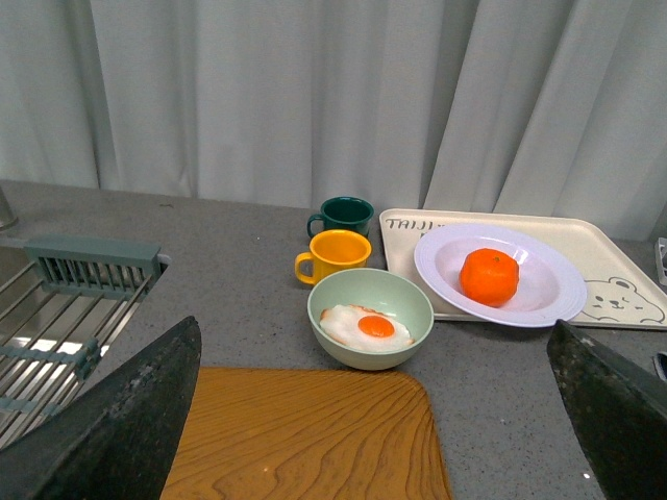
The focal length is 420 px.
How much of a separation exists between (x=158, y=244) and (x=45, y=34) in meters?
0.355

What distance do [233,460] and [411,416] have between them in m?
0.163

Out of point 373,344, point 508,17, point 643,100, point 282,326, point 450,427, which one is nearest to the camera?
point 450,427

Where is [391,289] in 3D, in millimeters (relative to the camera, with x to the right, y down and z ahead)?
(69, 39, 494)

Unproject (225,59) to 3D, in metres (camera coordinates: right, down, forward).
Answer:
(-0.159, -0.291, 0.614)

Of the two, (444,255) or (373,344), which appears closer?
(373,344)

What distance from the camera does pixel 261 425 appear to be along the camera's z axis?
36.9 centimetres

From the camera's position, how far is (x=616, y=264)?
649mm

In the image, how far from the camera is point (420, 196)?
2.391ft

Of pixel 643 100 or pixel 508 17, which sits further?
pixel 643 100

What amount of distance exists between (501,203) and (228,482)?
0.601 metres

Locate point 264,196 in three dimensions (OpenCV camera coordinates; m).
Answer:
(-0.122, -0.106, 0.741)

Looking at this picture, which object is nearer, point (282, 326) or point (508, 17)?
point (282, 326)

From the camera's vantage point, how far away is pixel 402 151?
67.1cm

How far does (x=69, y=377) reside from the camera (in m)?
0.476

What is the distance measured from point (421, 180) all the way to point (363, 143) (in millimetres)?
121

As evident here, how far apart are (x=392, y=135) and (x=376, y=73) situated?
97 mm

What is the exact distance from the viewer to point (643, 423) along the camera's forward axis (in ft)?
0.236

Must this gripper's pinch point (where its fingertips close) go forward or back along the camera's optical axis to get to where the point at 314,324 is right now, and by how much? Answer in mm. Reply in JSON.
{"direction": "forward", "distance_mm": 315}

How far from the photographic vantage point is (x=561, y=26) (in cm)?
57.1

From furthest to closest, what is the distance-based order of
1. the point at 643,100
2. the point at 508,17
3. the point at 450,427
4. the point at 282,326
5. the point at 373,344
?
the point at 643,100 → the point at 508,17 → the point at 282,326 → the point at 373,344 → the point at 450,427

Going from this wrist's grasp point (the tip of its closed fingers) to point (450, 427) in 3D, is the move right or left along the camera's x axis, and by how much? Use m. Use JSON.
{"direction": "right", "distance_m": 0.100}

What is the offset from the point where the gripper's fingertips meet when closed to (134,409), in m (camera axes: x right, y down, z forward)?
(-0.044, 0.008, -0.031)

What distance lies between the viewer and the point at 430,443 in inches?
14.37

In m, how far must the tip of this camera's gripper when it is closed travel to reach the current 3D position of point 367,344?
0.343

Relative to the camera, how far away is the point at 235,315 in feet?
1.653

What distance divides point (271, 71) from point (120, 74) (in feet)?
0.770
